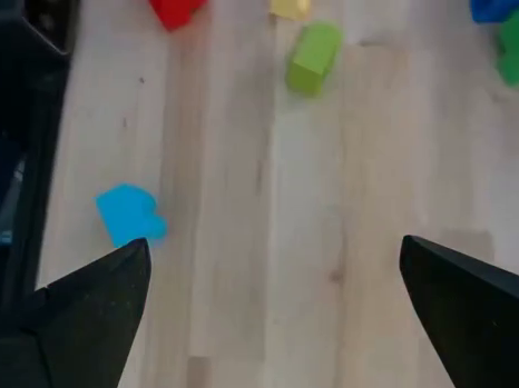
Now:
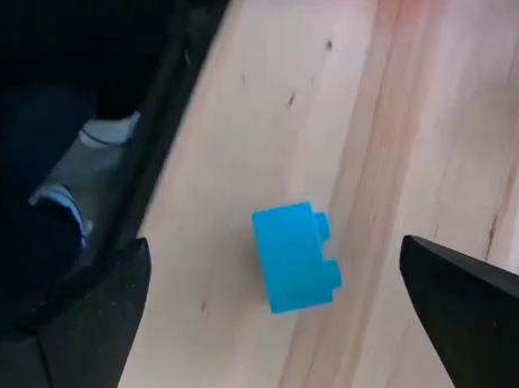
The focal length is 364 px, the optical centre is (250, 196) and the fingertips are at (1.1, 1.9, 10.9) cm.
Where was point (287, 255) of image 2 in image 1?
[123, 218]
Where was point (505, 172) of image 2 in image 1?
[261, 136]
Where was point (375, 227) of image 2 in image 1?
[190, 189]
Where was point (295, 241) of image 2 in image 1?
[126, 209]
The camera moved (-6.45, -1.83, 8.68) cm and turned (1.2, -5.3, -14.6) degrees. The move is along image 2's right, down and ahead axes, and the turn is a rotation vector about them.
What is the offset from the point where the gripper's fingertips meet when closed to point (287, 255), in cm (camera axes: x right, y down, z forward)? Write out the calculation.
In image 1: (123, 218)
Lens distortion: small
Without the rotation = (123, 218) rotated by (-1.2, 5.3, 14.6) degrees = (157, 197)
Disparity in x = 157 - 287 = -130 px
Pixels from centre = 157 - 250 = -93 px
Depth = (focal length · move right - pixels from centre · move ahead) / disparity = (364 · (-6.45) - (-93) · 8.68) / (-130) = (-2347.8 - (-807.24)) / (-130) = -1540.56 / (-130) = 11.9 cm
Right of the camera = (x - centre x) · depth / focal length = (287 - 250) · 11.9 / 364 = 1.2 cm
Down from the camera = (y - centre y) · depth / focal length = (255 - 196) · 11.9 / 364 = 1.9 cm
Offset = (right, down, depth) - fingertips = (1.2, 1.9, 11.9) - (1.1, 1.9, 10.9) = (0.1, 0.0, 1.0) cm
Is that point where the fingertips would close? maybe
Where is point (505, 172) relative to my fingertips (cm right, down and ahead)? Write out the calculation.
In image 1: (261, 136)
Lens distortion: small
Without the rotation = (261, 136) rotated by (-1.2, 5.3, 14.6) degrees = (308, 152)
Disparity in x = 308 - 505 = -197 px
Pixels from centre = 308 - 250 = 58 px
Depth = (focal length · move right - pixels from centre · move ahead) / disparity = (364 · (-6.45) - 58 · 8.68) / (-197) = (-2347.8 - 503.44) / (-197) = -2851.24 / (-197) = 14.5 cm
Right of the camera = (x - centre x) · depth / focal length = (505 - 250) · 14.5 / 364 = 10.2 cm
Down from the camera = (y - centre y) · depth / focal length = (172 - 196) · 14.5 / 364 = -1.0 cm
Offset = (right, down, depth) - fingertips = (10.2, -1.0, 14.5) - (1.1, 1.9, 10.9) = (9.1, -2.9, 3.6) cm
Is that point where the fingertips would close? no
